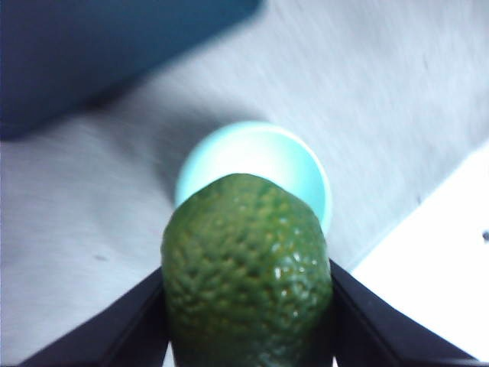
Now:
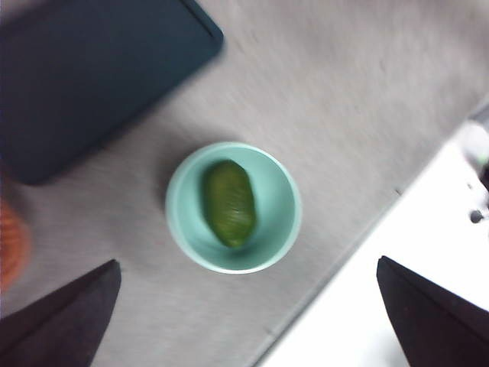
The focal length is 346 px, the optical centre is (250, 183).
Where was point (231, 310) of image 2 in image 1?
hidden
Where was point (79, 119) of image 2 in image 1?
[72, 64]
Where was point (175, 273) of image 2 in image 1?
hidden
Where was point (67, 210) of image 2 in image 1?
[46, 178]
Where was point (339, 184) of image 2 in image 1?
[362, 188]
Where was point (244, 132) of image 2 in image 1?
[270, 113]
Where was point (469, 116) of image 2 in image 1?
out of view
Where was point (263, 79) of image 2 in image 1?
[297, 52]
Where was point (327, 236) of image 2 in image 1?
[342, 244]
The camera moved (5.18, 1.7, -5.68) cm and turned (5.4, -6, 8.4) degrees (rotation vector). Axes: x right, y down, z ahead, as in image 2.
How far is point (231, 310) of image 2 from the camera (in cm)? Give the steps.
Same point in image 1: hidden, so can't triangulate
Depth by eye ≈ 35.1 cm
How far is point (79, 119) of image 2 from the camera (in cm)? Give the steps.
Same point in image 1: (72, 64)
Lens distortion: small
Corrected for the turn = (72, 64) rotated by (-5.4, 6, -8.4) degrees = (107, 127)
Parallax in x = 107 − 79 = 28 px
Pixels from centre = 107 − 250 = -143 px
Depth = (focal length × move right − pixels from centre × move ahead) / parallax = (346 × 5.18 − (-143) × (-5.68)) / 28 = (1792.28 − 812.24) / 28 = 980.04 / 28 = 35.0 cm
